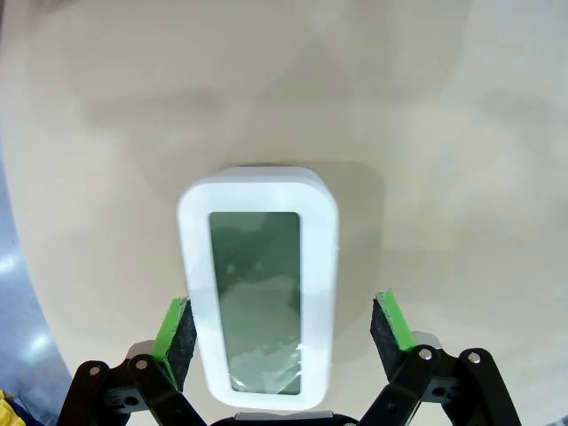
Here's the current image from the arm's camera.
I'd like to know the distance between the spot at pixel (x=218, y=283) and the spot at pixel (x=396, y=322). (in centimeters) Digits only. 8.1
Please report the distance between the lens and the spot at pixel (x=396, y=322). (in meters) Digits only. 0.115
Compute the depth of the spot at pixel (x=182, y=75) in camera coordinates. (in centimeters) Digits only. 16.0
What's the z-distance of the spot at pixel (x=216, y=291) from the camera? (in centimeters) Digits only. 14.8
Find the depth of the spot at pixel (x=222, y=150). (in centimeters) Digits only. 17.2
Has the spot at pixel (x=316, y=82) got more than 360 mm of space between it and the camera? No.
